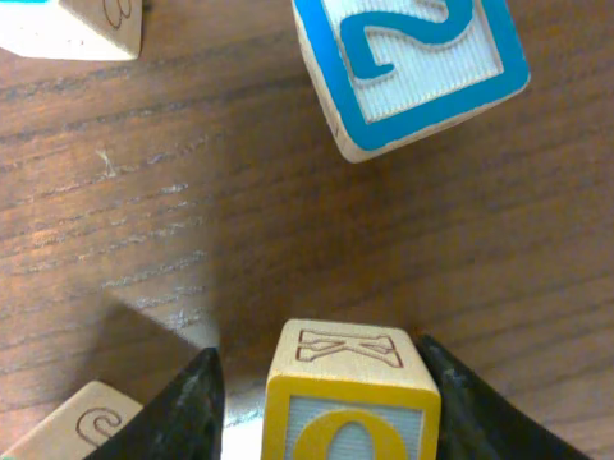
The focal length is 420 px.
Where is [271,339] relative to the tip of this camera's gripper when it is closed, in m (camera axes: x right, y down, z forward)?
(-0.008, -0.008, 0.007)

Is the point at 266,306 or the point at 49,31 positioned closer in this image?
the point at 49,31

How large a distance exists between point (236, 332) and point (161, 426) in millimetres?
40

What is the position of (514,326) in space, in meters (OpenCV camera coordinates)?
(0.050, 0.023, 0.099)

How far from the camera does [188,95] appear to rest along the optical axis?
97 millimetres

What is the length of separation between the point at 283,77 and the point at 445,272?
0.196 ft

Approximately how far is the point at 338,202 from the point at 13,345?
0.090m

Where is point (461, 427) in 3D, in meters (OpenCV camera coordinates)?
(0.025, 0.032, 0.068)

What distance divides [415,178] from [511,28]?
0.129ft

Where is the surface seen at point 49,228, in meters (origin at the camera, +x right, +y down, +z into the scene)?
(-0.063, 0.000, 0.102)

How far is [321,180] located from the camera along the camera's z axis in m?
0.098

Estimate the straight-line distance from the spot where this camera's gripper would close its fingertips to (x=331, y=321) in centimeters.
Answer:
1.5

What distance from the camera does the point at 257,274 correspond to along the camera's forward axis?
10.1 cm

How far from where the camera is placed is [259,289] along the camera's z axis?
0.331 feet

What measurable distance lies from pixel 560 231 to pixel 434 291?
0.033m

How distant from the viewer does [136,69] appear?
97 millimetres

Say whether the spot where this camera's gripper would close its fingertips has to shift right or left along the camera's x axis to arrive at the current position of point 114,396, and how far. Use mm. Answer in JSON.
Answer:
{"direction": "left", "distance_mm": 47}

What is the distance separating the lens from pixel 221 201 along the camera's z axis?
0.099 metres

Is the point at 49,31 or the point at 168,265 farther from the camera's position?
the point at 168,265

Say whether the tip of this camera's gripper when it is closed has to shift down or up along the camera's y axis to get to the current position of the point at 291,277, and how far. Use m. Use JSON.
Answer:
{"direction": "up", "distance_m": 0.023}

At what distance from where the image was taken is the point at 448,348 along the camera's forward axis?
3.95 inches

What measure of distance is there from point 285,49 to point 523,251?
73 millimetres

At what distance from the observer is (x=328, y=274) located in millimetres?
100

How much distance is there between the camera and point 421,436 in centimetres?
7.2

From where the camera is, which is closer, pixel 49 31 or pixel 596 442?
pixel 49 31
